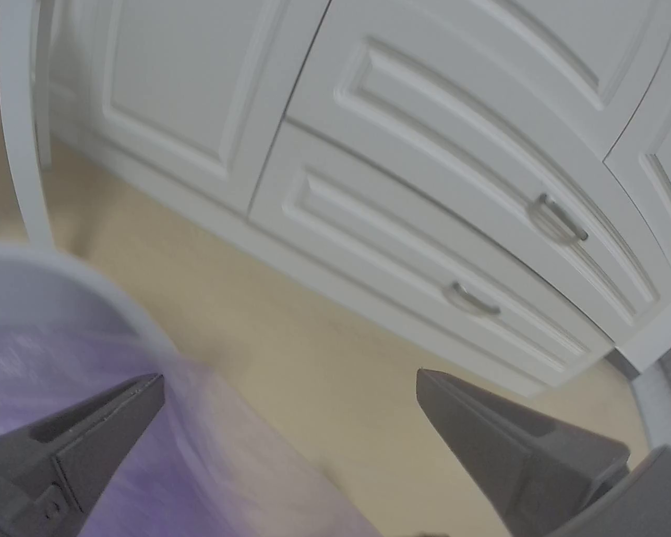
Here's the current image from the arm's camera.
Is the point at (309, 241) nearer the camera than the point at (379, 159), or is it the reverse? Answer: The point at (379, 159).
Is the point at (382, 51) nearer the camera than the point at (468, 245), or is it the reverse? Answer: The point at (382, 51).
Is the point at (359, 33) nearer the camera than the point at (203, 357), or is it the reverse? Answer: The point at (359, 33).
At what distance from the camera does the point at (131, 24) appear? [meters] Answer: 0.238 meters.
What's the distance between the point at (379, 159) and the point at (382, 51)? [meters] Answer: 0.130 meters.
The point at (468, 245) from the point at (309, 241), distance? [meters] Answer: 0.244 meters.
how far away is the point at (203, 357) from the point at (131, 24)
[meters] Answer: 0.525 meters.
